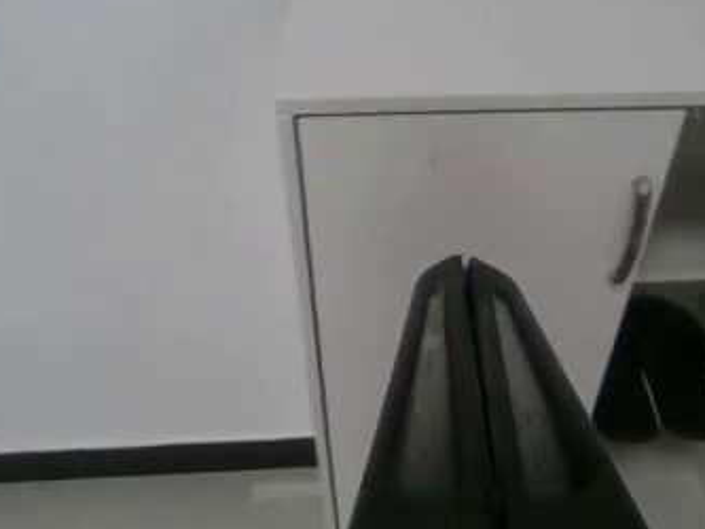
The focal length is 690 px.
Q: How do pixel (164, 216) and pixel (377, 274) compare, which is closer to the camera?
A: Pixel (377, 274)
Q: In the actual world, pixel (212, 290) is how far from pixel (464, 174), in cm?
A: 52.5 centimeters
Q: Which is more close to camera, pixel (464, 174) or pixel (348, 477)?
A: Pixel (464, 174)
Q: I'd like the distance from the camera to pixel (168, 316). In cm, please.
A: 93.5 centimeters
Q: How far is pixel (212, 290) from me, looking through this camera, in cm?
A: 91.0 centimeters
Q: does pixel (255, 491) exceed 200 centimeters in distance from the camera
A: No
